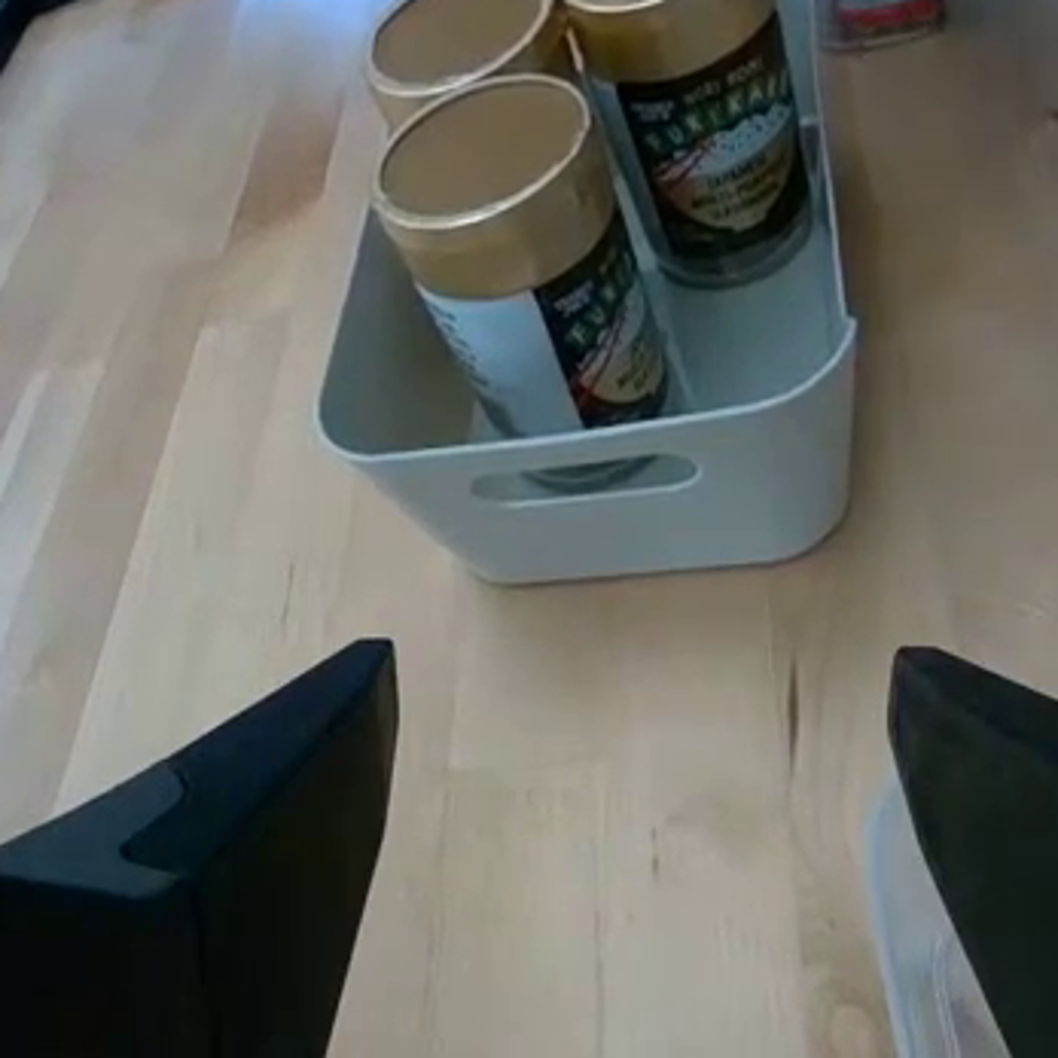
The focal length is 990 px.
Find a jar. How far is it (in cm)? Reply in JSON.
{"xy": [477, 25], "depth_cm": 27.5}
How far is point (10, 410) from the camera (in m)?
0.45
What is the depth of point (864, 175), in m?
0.35
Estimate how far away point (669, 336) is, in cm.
33.8
